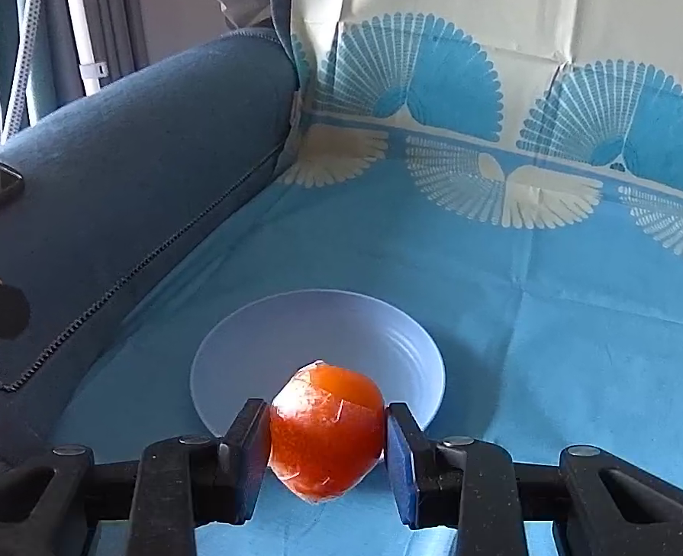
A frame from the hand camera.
Question: Give the depth of the surface at (331,253) relative to the camera.
Answer: about 23.6 inches

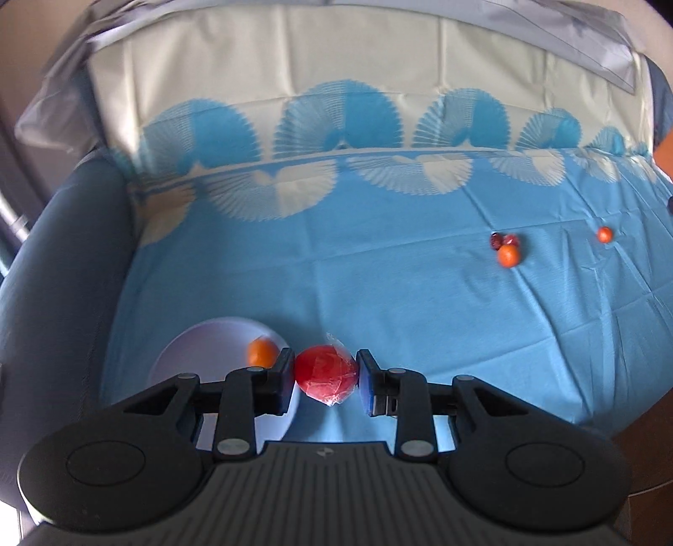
Question: Give the depth of the surface at (222,158) relative to the camera.
Answer: about 22.3 inches

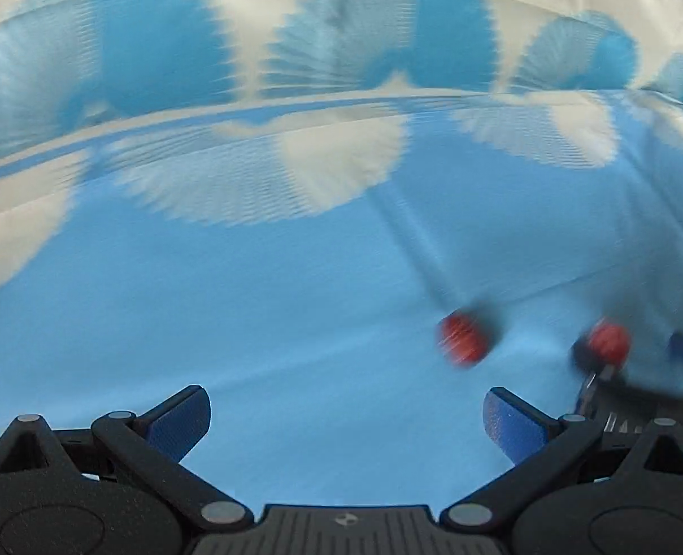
Question: Give the depth of the surface at (631,163) relative to the camera.
Answer: about 14.5 inches

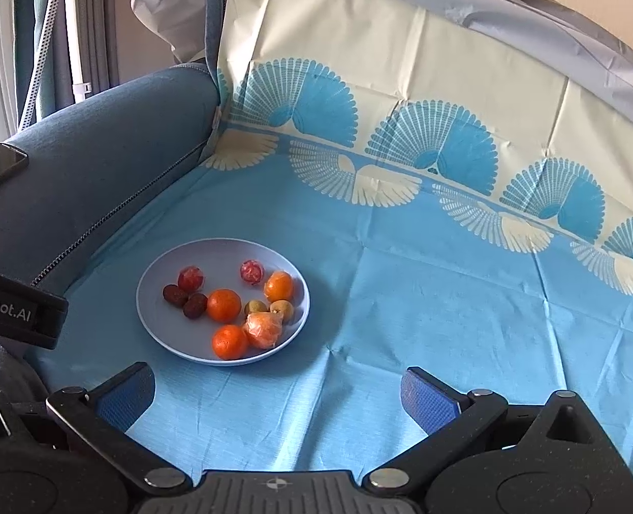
Question: Give the depth of the surface at (48,178) relative to the camera.
Answer: about 14.0 inches

